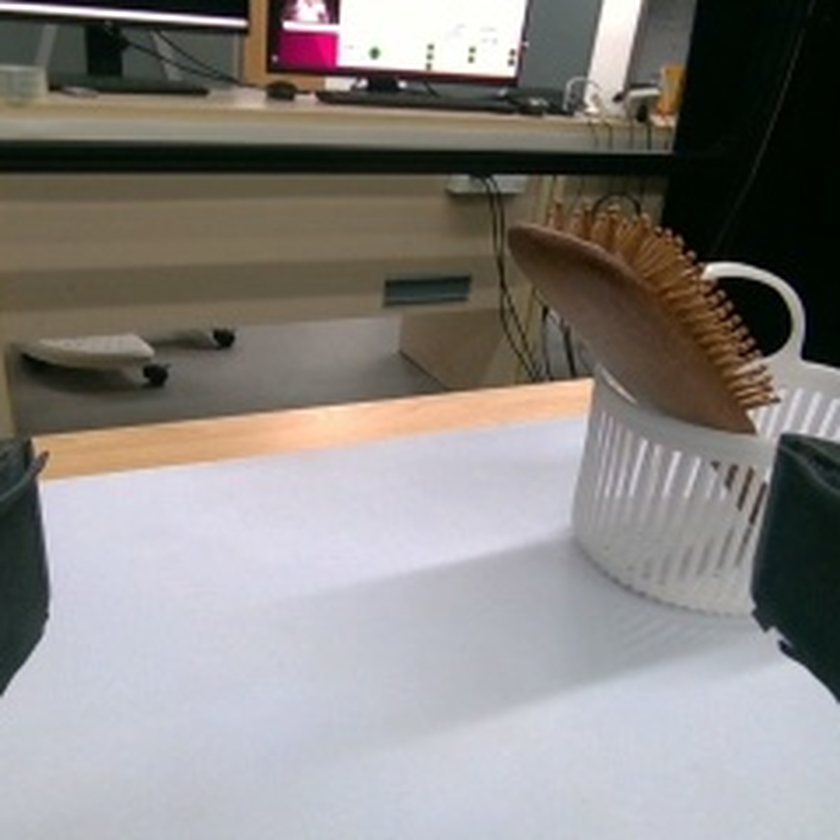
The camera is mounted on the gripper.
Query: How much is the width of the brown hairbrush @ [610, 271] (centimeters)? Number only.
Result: 5.0
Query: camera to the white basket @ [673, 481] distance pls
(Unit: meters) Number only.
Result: 0.322
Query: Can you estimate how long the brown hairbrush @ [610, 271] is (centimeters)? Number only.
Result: 11.3
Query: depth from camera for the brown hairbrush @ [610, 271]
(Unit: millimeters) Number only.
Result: 260
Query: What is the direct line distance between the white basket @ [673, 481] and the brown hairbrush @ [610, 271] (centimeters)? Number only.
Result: 11.1
